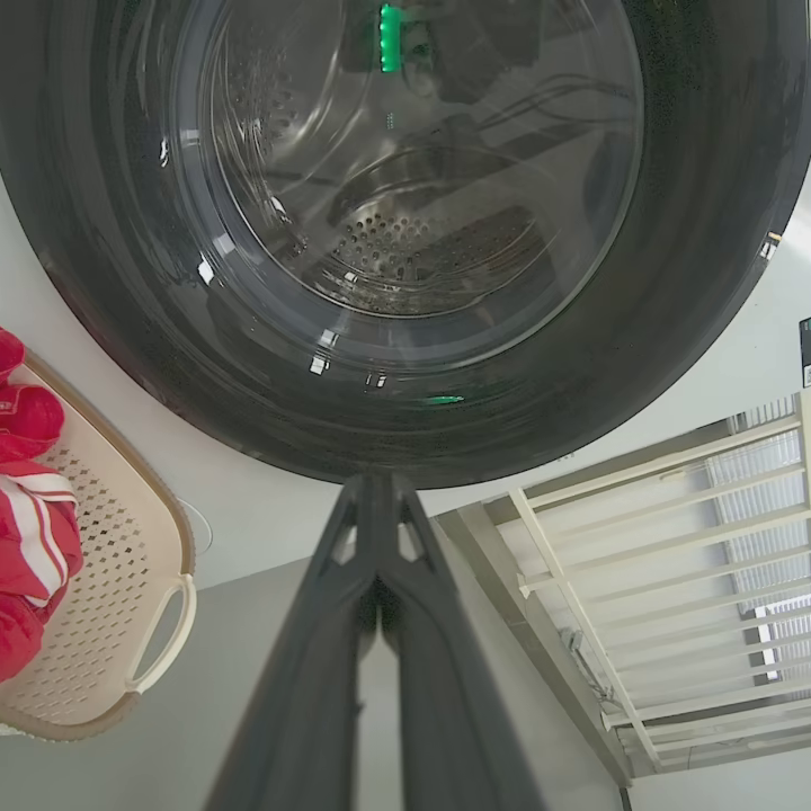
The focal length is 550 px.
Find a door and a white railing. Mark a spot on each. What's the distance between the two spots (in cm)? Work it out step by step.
Door: at (124, 283), depth ≈ 39.4 cm
White railing: at (686, 542), depth ≈ 178.8 cm
Difference across the image ≈ 124.5 cm
Depth difference = 178.8 − 39.4 = 139.4 cm
Straight-line distance = √(difference across the image² + depth difference²) = √(124.5² + 139.4²) = 186.9 cm
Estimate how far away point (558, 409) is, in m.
0.434
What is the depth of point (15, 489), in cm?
39.9
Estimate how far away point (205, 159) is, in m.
0.367
